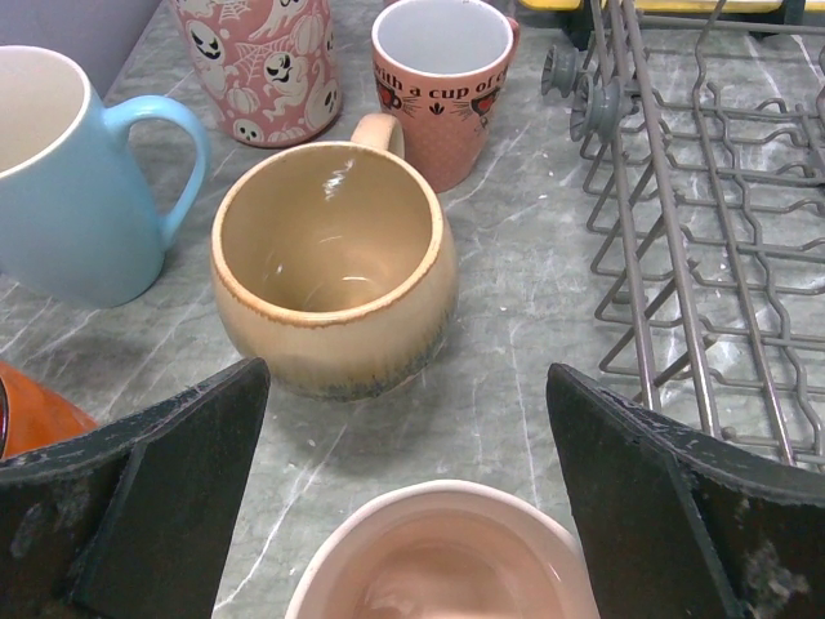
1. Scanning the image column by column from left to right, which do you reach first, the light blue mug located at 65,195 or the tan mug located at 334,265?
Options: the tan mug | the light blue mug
the light blue mug
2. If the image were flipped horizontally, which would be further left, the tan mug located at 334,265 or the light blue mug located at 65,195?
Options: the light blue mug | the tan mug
the tan mug
